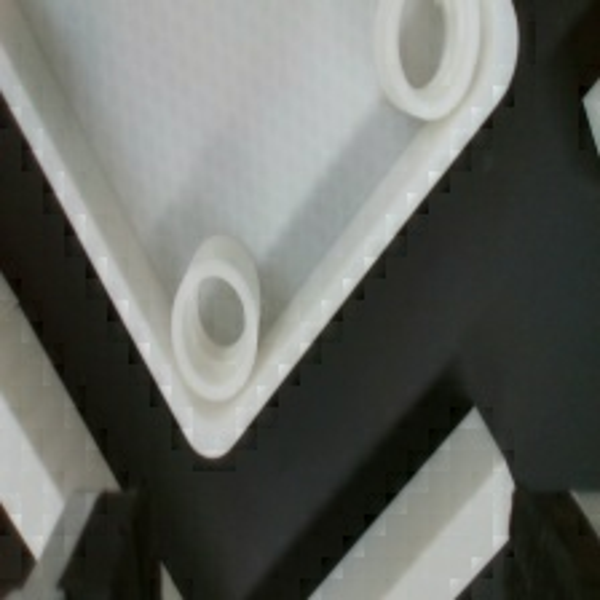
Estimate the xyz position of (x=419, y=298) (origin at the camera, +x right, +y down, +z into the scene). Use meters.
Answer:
(0.053, 0.001, 0.196)

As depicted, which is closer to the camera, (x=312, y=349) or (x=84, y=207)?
(x=84, y=207)

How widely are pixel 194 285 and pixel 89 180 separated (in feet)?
0.16

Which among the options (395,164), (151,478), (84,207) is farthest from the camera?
(151,478)

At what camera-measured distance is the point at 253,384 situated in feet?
0.55

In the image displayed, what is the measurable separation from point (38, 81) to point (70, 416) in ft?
0.26

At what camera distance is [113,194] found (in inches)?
7.04

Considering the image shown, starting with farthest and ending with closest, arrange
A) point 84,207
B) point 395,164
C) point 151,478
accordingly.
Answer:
point 151,478 > point 395,164 > point 84,207

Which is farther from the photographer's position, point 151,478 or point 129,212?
point 151,478

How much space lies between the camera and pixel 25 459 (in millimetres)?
168

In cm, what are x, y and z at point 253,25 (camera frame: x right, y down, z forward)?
(-2.1, -6.1, 17.1)

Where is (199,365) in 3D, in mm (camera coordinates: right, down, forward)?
(-42, 16, 170)

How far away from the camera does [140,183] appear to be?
179mm

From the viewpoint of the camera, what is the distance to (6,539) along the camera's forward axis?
20.7 centimetres

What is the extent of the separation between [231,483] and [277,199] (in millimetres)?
82

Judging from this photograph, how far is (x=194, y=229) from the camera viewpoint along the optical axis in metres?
0.18

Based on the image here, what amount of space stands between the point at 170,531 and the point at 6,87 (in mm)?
128

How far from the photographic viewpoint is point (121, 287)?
0.529 feet

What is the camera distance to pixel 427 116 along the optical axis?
0.499ft

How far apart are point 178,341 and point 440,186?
118 mm

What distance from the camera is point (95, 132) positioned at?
0.574ft

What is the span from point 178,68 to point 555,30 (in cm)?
15.9

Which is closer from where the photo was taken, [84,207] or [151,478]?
[84,207]
